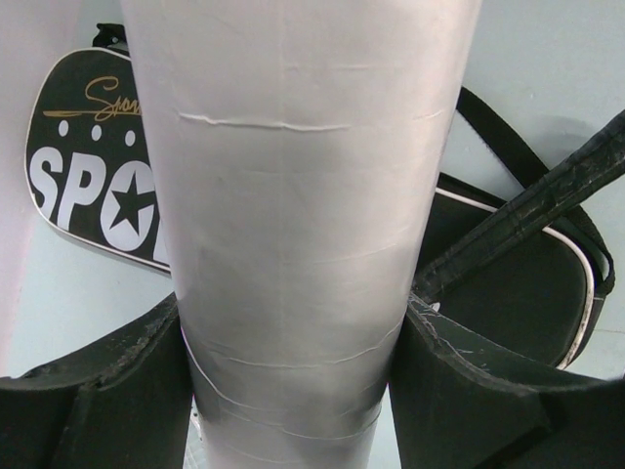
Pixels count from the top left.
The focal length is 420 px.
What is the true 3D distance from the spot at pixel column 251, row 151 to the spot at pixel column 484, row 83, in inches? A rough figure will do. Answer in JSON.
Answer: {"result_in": 11}
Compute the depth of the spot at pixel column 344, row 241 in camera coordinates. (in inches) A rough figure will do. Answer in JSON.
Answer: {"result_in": 3}
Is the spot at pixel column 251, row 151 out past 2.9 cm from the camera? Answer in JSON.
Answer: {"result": true}
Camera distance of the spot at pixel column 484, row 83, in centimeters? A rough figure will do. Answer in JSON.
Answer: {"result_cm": 30}
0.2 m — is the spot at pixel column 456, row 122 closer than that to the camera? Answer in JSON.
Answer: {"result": false}
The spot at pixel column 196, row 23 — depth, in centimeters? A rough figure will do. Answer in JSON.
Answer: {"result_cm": 6}
